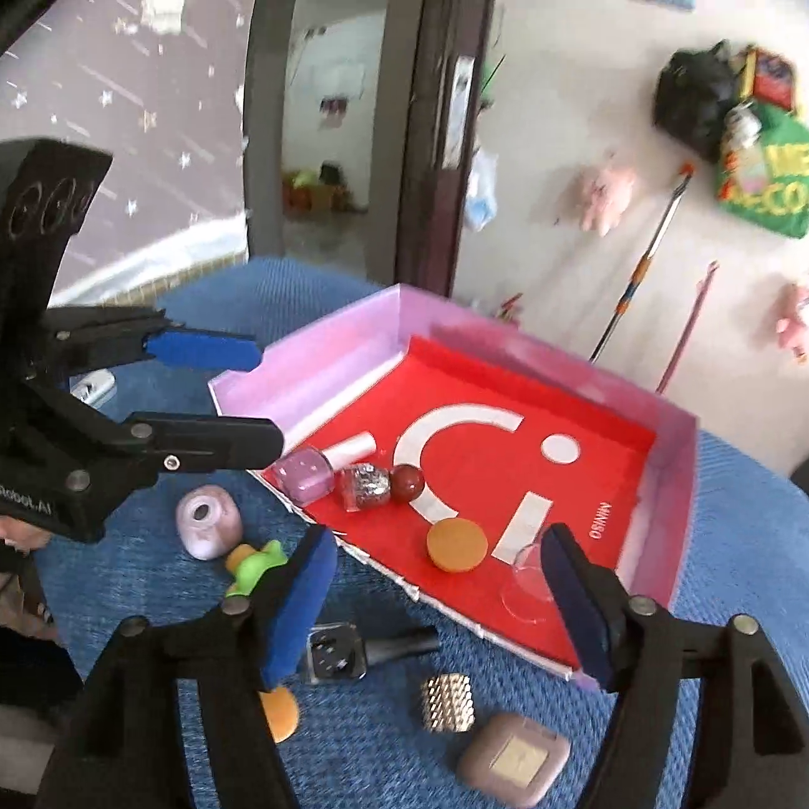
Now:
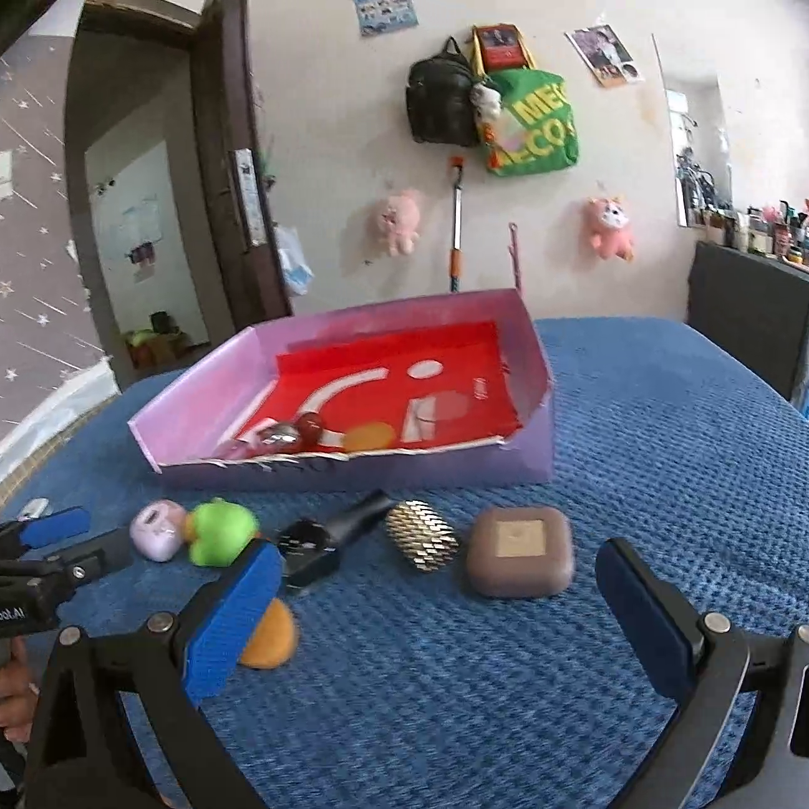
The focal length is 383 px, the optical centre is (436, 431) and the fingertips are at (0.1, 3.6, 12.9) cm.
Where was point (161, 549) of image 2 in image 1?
[200, 554]
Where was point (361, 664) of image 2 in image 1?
[336, 775]
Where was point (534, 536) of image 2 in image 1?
[529, 767]
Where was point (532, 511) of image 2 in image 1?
[547, 738]
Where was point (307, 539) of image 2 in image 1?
[341, 652]
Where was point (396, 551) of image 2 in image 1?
[416, 700]
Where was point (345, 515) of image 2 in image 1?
[387, 642]
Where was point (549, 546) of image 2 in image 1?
[532, 782]
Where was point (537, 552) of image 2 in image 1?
[520, 781]
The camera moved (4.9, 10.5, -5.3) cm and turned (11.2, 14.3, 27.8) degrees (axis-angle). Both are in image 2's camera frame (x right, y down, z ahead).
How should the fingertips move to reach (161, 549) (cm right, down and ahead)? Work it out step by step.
In image 1: (200, 554)
Lens distortion: too large to triangulate
Depth ≈ 19.2 cm
Right of the camera ≈ -17.8 cm
Down from the camera ≈ 7.6 cm
Offset = (right, down, depth) - fingertips = (-17.8, 7.6, 19.2) - (0.1, 3.6, 12.9) = (-17.9, 4.0, 6.3) cm
Would closing now pinch that exact spot? no
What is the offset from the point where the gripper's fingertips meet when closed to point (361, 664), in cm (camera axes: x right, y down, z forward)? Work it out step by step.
In image 1: (336, 775)
Lens distortion: too large to triangulate
Depth ≈ 14.1 cm
Right of the camera ≈ -3.3 cm
Down from the camera ≈ 10.1 cm
Offset = (right, down, depth) - fingertips = (-3.3, 10.1, 14.1) - (0.1, 3.6, 12.9) = (-3.4, 6.5, 1.2) cm
Would closing now pinch that exact spot? no
